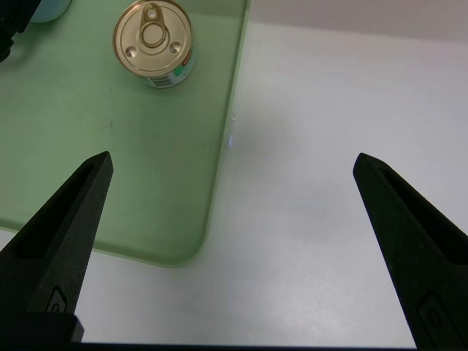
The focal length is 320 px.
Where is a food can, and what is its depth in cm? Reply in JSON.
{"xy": [153, 33], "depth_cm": 25.6}
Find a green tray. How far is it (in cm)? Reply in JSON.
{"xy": [25, 116], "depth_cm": 30.8}
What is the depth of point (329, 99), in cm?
27.1
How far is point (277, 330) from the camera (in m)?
0.265
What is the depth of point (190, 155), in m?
0.283
